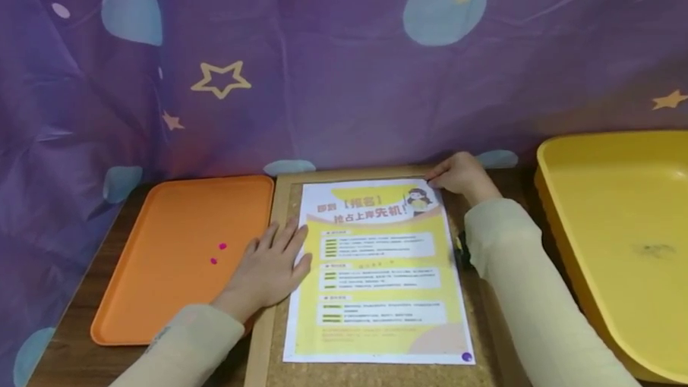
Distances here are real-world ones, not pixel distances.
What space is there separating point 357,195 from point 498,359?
301 millimetres

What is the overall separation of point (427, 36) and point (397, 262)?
0.292m

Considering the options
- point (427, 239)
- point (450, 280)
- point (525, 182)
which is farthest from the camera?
point (525, 182)

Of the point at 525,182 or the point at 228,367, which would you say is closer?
the point at 228,367

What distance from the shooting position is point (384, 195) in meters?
0.566

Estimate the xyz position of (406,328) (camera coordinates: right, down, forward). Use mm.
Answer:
(72, 173, 424)

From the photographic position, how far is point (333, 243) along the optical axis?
0.514m

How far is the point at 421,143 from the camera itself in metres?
0.535

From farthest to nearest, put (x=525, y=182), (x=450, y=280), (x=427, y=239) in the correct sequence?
(x=525, y=182)
(x=427, y=239)
(x=450, y=280)

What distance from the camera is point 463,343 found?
406 millimetres

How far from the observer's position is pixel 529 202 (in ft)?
1.812

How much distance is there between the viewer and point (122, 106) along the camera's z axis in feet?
1.581

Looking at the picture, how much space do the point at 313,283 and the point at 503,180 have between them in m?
0.338

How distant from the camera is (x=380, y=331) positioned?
0.424 metres

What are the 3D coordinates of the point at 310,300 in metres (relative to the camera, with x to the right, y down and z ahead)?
(-0.043, 0.149, 0.458)

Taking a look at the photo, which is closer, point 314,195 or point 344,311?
point 344,311

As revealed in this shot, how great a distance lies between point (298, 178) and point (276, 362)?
1.017 ft

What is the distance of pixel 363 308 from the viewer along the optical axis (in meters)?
0.444

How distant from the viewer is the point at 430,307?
0.441m

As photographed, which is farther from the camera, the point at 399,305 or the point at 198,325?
the point at 399,305

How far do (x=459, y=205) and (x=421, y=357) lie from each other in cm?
23.8

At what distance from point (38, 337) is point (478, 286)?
555mm

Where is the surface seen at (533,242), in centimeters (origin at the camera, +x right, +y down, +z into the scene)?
(18.2, 5.3, 36.2)
